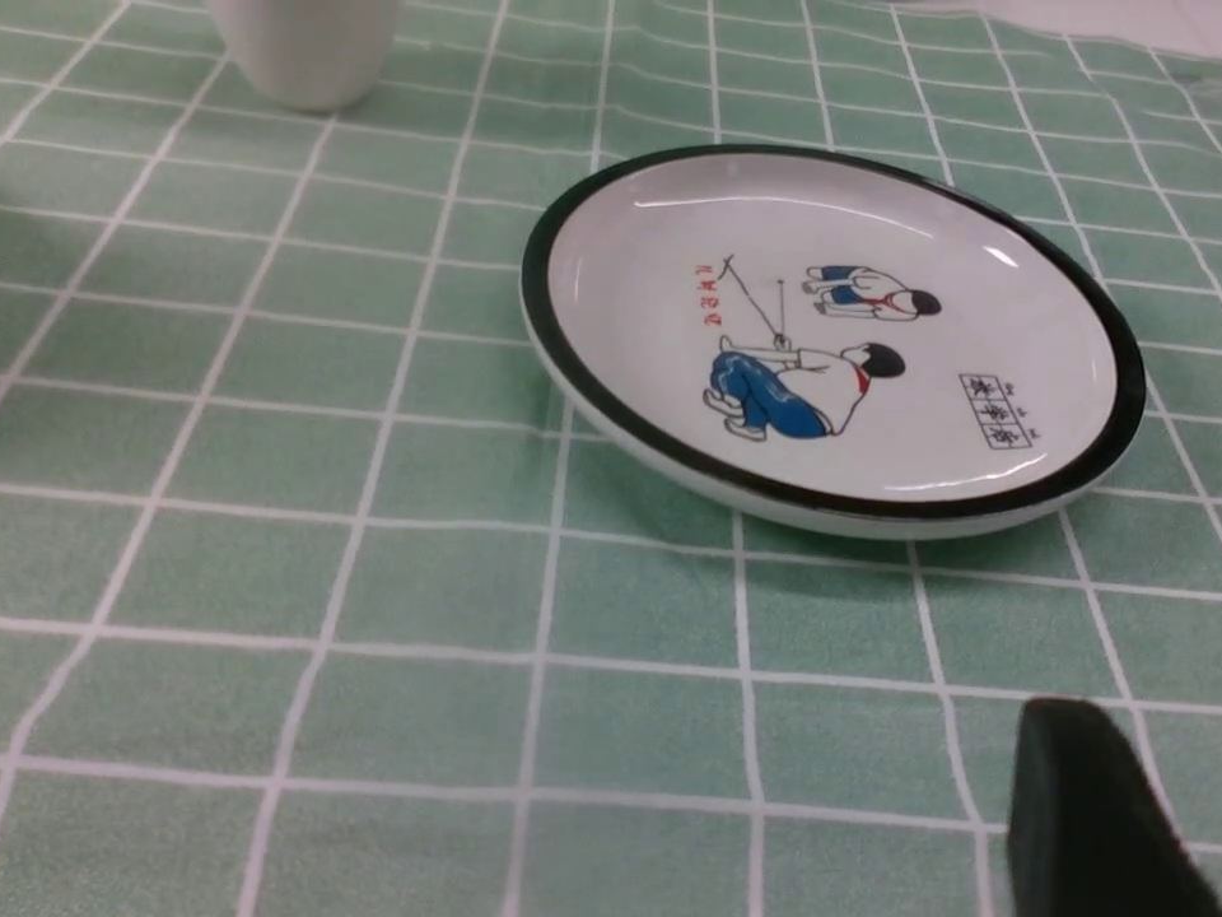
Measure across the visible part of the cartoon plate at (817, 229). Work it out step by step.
Physical span ~ 18.7 cm
Edges: (520, 272), (1142, 414)
Span in pixels = sqrt((1142 - 520)**2 + (414 - 272)**2) = 638 px
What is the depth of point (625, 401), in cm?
32.4
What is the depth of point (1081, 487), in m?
0.310
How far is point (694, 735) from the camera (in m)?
0.259
